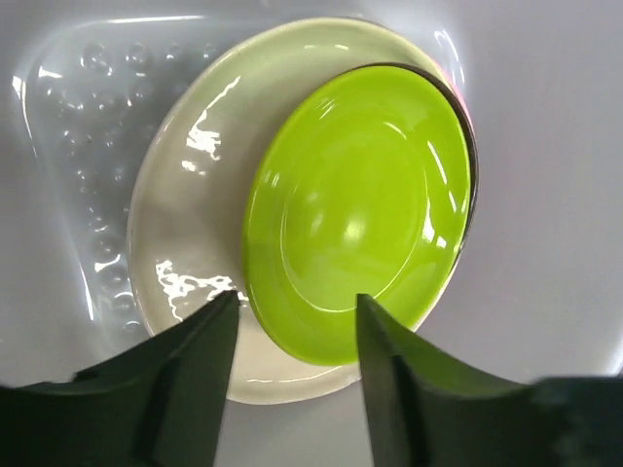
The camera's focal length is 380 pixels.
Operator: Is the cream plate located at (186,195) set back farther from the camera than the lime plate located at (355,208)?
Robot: No
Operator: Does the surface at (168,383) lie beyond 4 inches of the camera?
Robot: No
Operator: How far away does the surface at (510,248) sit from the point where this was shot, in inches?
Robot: 11.0 inches
